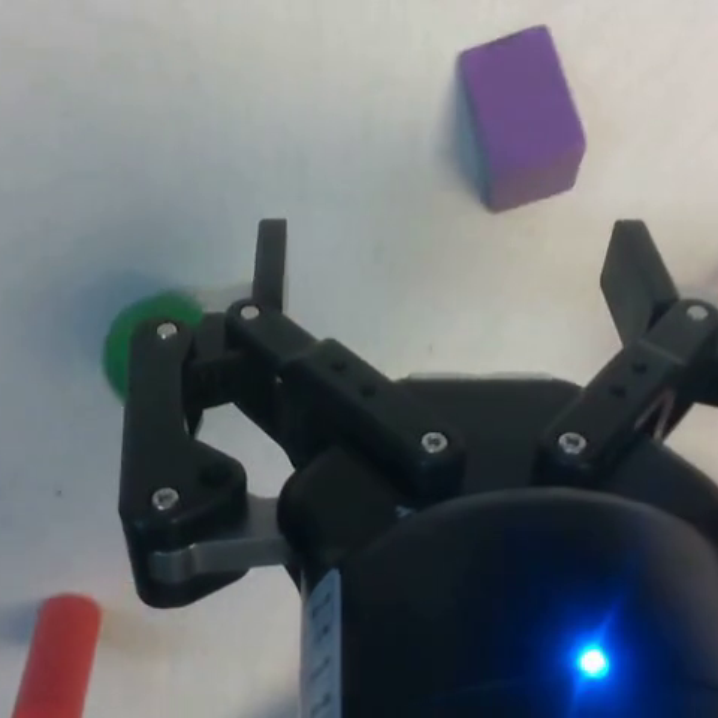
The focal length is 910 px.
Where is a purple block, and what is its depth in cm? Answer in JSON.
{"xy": [518, 114], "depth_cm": 27.6}
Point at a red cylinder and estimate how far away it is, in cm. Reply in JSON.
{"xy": [54, 660], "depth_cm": 39.8}
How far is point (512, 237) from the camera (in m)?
0.326
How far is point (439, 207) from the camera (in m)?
0.318
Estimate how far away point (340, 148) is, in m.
0.303
